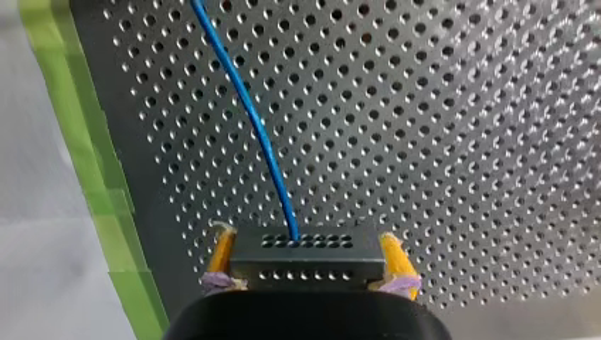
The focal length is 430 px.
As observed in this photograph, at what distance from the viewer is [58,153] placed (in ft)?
1.253

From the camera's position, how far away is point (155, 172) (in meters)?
0.384

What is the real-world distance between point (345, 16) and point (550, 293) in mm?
338

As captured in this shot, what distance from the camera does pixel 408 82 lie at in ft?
1.119

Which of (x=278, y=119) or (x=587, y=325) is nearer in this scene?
(x=278, y=119)

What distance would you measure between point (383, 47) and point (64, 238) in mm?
350

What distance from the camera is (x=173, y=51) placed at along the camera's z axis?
1.105ft

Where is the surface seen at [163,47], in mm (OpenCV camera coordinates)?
(-109, -106, 338)

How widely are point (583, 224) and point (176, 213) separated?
377 mm

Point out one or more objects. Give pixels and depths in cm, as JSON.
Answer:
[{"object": "green tape", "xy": [78, 142], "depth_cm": 37.5}]

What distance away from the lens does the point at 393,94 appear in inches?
13.61

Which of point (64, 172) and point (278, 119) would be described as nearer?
point (278, 119)

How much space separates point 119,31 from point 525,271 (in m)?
0.420

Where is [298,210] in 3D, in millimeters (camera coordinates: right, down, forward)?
(-4, 27, 400)

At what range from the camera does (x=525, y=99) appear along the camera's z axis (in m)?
0.344

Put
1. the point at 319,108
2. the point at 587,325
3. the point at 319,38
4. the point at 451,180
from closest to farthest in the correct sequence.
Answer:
the point at 319,38
the point at 319,108
the point at 451,180
the point at 587,325

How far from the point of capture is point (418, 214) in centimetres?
39.4

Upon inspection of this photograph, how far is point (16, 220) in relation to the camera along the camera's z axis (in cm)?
42.1
